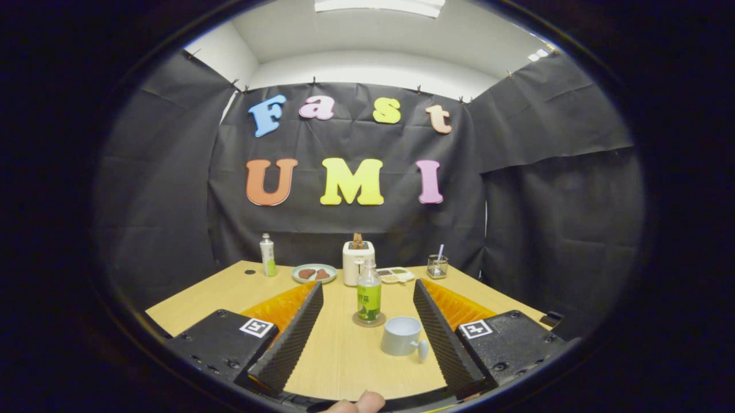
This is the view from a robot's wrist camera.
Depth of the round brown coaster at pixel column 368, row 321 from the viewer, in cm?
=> 39.4
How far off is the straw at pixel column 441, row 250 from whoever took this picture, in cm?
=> 82.0
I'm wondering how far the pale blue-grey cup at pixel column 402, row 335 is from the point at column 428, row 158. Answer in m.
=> 1.090
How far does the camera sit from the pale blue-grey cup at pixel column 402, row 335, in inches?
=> 10.0
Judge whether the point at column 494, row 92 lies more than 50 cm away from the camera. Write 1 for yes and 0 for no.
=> 1
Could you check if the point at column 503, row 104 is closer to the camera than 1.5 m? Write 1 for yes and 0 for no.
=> 1
